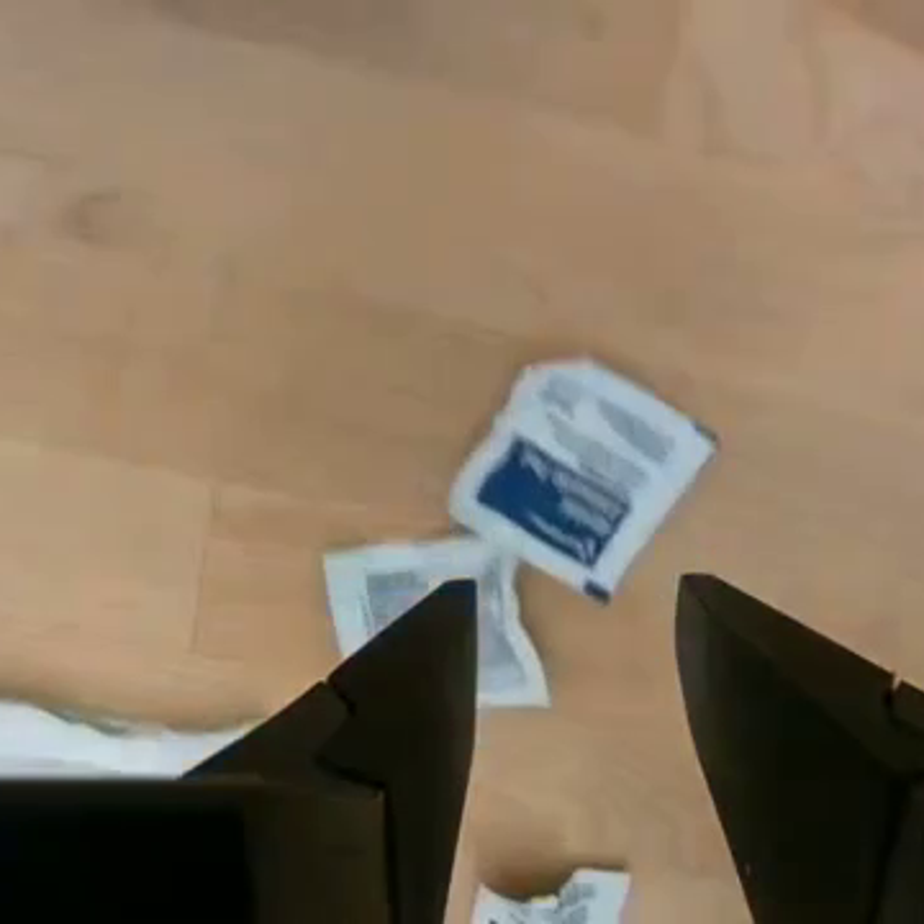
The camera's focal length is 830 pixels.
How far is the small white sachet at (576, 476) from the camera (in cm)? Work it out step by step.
Actual size ≈ 4.9 cm
Opposite edges: (525, 561), (633, 386)
Apparent size = √((633 − 525)² + (561 − 386)²) = 206 px
Depth = focal length × actual size / apparent size = 830 × 4.9 / 206 = 19.7 cm
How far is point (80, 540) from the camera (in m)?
0.196
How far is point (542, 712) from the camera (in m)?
0.219
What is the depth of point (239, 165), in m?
0.171
